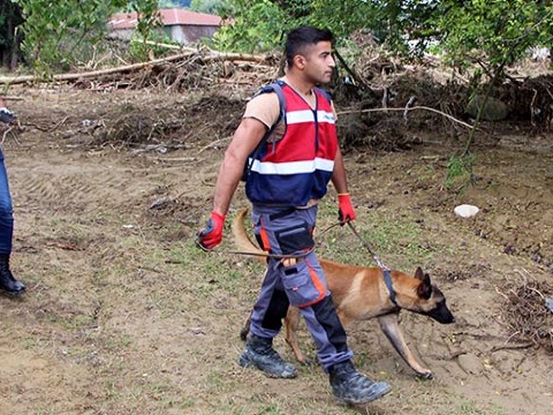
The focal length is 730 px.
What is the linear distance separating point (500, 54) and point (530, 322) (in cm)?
241

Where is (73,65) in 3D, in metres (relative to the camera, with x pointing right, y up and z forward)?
(-4.91, 3.44, 17.46)

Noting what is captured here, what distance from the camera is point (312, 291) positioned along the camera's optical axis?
13.0 ft

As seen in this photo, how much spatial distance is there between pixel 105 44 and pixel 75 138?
676cm

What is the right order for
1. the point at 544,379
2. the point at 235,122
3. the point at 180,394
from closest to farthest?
the point at 180,394, the point at 544,379, the point at 235,122

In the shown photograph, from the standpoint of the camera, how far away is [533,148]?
992 centimetres

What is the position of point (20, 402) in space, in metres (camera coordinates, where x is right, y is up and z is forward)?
(-1.36, -1.04, 3.82)

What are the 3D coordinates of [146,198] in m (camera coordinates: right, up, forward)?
(-1.48, 0.10, 8.28)

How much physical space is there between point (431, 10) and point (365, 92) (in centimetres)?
268

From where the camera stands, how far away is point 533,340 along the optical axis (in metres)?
5.17

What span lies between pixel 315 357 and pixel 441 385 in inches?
32.3

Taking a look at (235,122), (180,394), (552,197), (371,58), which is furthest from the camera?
(371,58)

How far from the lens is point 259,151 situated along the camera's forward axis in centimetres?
382

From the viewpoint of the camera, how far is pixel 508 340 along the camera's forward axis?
520 cm

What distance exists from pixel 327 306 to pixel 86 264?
2.88m

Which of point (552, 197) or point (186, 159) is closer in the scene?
point (552, 197)

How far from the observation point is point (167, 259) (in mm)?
6391

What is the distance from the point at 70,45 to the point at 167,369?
14283mm

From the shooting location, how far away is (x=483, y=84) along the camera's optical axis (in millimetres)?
9964

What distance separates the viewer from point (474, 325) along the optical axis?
5.38 m

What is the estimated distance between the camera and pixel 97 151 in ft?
35.1

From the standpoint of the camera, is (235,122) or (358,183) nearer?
(358,183)

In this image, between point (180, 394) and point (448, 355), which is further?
point (448, 355)
